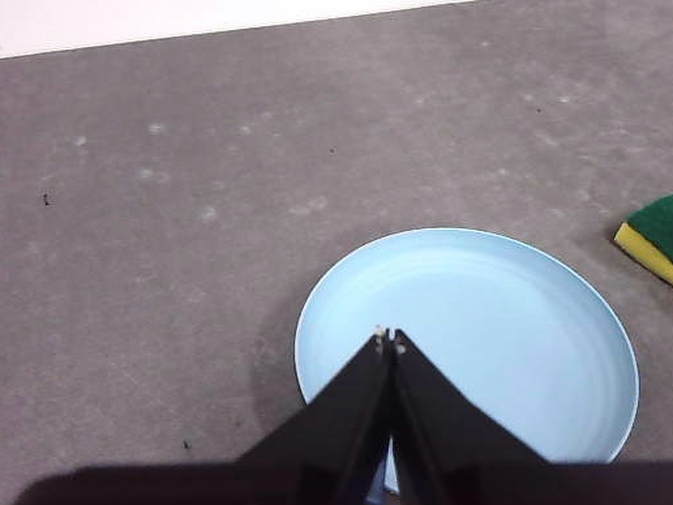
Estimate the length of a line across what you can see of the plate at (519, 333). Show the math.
Actual size ≈ 20.2 cm
Edge pixels: (309, 295), (637, 375)
Apparent size = √((637 − 309)² + (375 − 295)²) = 338 px
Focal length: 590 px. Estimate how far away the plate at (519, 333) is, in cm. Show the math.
Depth = focal length × actual size / apparent size = 590 × 20.2 / 338 = 35.3 cm
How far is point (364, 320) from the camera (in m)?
0.385
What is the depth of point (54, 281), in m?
0.405
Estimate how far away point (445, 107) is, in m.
0.611
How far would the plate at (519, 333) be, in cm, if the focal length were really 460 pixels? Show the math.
Depth = focal length × actual size / apparent size = 460 × 20.2 / 338 = 27.5 cm
